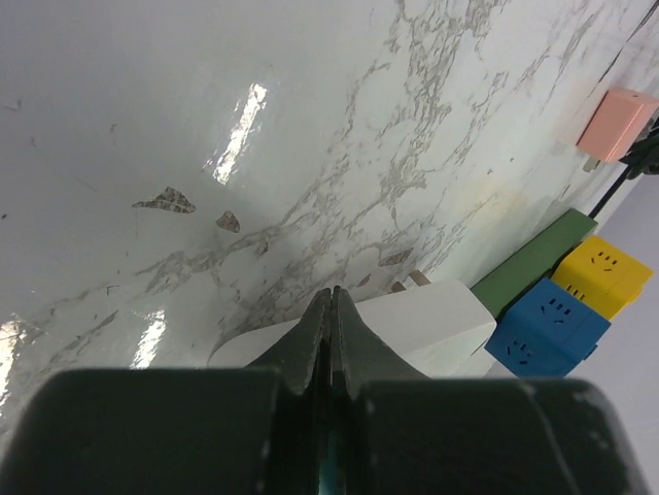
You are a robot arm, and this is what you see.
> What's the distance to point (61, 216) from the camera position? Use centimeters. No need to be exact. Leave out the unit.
8
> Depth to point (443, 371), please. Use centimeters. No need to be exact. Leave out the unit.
20
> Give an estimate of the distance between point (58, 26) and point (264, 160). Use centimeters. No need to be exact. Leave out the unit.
5
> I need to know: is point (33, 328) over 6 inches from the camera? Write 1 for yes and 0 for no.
0
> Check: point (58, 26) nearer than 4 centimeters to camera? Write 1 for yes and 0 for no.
0
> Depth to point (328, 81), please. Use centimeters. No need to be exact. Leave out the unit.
11
